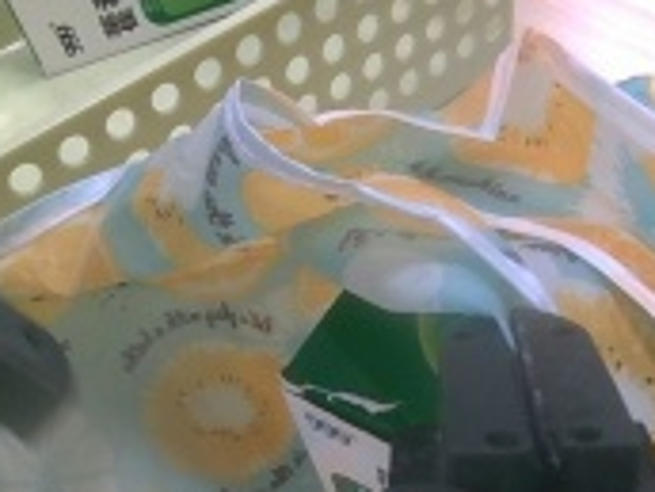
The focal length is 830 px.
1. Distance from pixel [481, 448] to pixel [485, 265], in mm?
66 mm
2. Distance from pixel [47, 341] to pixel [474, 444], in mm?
89 mm
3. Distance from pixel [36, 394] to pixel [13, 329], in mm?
11 mm
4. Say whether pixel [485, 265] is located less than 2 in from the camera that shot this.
Nope
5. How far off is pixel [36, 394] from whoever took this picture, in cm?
13.6 cm
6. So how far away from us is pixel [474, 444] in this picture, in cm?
7.5 cm
